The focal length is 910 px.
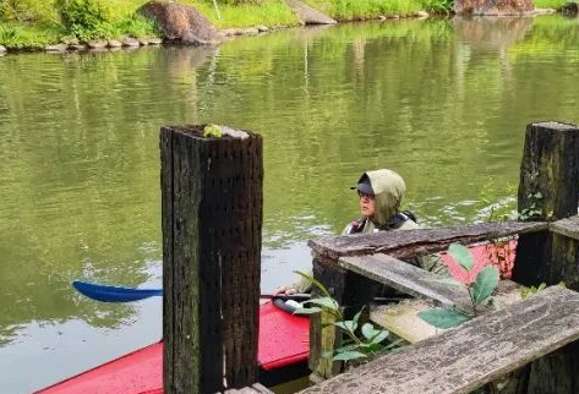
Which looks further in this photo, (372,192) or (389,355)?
(372,192)

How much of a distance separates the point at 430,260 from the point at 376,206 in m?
0.43

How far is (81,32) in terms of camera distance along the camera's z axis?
69.2 ft

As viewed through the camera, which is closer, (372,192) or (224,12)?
(372,192)

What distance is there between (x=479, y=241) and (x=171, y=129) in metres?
2.08

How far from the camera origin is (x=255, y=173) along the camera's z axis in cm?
245

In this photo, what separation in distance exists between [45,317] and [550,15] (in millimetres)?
28117

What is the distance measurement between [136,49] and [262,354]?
17.2m

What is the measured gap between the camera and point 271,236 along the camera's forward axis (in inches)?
324

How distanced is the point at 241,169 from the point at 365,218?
2.69m

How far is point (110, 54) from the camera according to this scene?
67.0ft

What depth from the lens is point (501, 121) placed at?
1348cm

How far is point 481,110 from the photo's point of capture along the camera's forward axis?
47.0ft

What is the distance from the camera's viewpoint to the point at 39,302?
6647mm

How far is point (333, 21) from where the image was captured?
92.1 feet

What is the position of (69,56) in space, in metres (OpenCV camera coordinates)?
(-4.75, -3.00, 19.81)

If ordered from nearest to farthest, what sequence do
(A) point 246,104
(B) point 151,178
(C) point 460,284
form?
(C) point 460,284 → (B) point 151,178 → (A) point 246,104

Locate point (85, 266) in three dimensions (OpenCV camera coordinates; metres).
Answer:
(-1.69, 0.57, 7.45)

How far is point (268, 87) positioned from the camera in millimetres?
16267

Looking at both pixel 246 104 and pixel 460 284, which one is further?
pixel 246 104

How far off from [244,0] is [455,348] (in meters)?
24.3

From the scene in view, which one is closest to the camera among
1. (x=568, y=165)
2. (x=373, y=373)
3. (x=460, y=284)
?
(x=373, y=373)

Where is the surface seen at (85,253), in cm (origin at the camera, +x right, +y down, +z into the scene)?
(-175, 49, 775)
